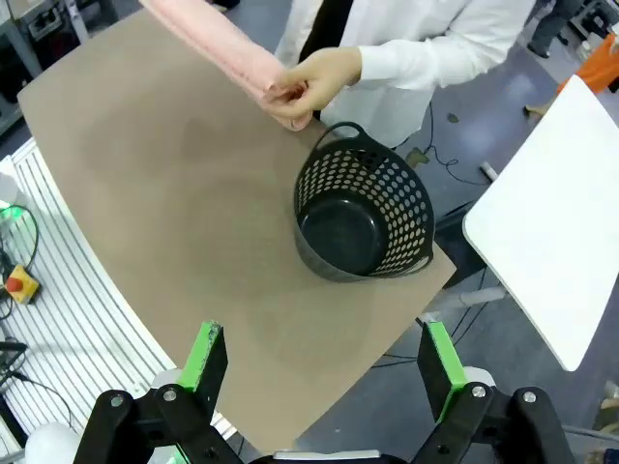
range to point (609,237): 93 centimetres
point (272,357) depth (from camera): 66 centimetres
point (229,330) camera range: 66 centimetres
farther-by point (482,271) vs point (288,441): 117 centimetres
